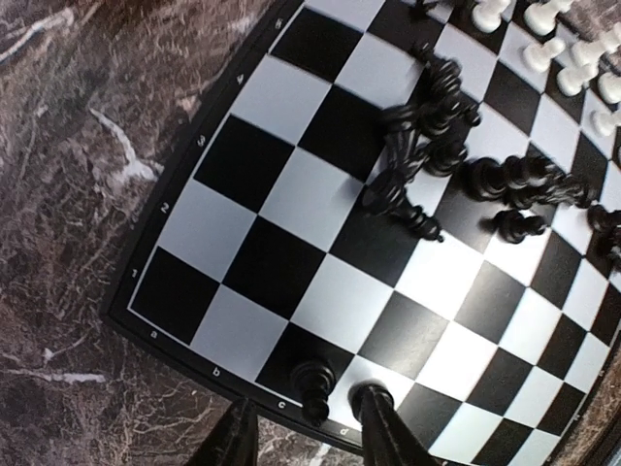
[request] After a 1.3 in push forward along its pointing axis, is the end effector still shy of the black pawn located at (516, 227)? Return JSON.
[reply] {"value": true}
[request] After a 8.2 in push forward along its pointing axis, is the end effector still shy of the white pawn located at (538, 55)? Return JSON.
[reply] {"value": false}
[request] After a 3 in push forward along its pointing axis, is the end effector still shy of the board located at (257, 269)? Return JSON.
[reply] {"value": false}
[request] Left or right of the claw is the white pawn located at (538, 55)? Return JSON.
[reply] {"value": "right"}
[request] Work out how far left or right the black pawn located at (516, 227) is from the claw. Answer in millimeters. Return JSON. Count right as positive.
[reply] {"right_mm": 90}
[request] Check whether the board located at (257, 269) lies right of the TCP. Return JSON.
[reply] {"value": false}
